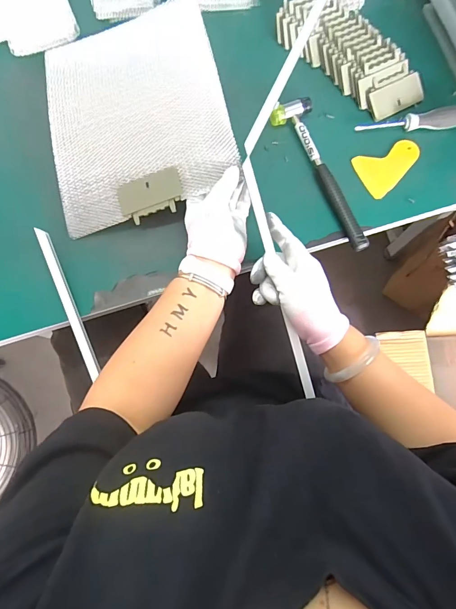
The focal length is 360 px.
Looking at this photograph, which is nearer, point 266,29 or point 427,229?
point 266,29

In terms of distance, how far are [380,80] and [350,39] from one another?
0.08 m

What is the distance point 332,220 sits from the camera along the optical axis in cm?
50.3

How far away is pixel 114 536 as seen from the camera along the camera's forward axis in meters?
0.21

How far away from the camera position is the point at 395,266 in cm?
124.3

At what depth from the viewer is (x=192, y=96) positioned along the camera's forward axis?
0.48 metres

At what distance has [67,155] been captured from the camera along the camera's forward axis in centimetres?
49.9

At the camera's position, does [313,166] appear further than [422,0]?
No

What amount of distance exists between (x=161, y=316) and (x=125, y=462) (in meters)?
0.16

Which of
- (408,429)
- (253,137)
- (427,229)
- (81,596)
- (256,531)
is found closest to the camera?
(81,596)

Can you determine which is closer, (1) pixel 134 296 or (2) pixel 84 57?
(1) pixel 134 296

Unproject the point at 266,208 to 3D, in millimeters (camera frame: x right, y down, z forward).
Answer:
(58, -144, 536)

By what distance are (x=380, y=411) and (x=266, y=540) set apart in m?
0.24

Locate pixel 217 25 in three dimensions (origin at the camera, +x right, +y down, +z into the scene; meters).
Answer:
(-0.017, -0.456, 0.583)

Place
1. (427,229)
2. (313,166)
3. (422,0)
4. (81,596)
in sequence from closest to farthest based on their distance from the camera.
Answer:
(81,596), (313,166), (422,0), (427,229)

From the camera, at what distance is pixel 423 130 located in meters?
0.54

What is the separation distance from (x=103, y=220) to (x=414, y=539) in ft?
1.53

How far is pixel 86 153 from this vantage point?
0.49 m

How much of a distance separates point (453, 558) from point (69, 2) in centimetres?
82.3

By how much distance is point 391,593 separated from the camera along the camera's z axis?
20.0 centimetres

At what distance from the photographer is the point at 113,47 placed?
53.7cm

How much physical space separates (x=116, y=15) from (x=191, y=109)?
0.829 feet

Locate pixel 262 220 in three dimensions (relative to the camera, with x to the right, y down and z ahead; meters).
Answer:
(0.042, -0.105, 0.445)
